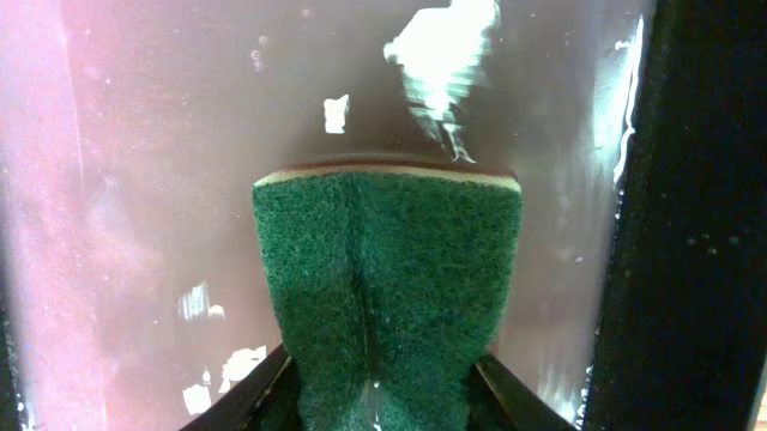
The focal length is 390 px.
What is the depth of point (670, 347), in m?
0.087
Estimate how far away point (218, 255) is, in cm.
10.8
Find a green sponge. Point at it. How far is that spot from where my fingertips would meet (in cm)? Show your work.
Where the fingertips would meet: at (379, 356), depth ≈ 9.5 cm
Green sponge: at (387, 235), depth ≈ 7.8 cm
Forward = object depth - fingertip depth = 7.8 - 9.5 = -1.7 cm
Right of the fingertips ≈ 0.2 cm
Down from the fingertips ≈ -3.1 cm
Straight-line distance = √(forward² + right² + down²) = √((-1.7)² + 0.2² + (-3.1)²) = 3.5 cm
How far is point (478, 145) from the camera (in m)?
0.098
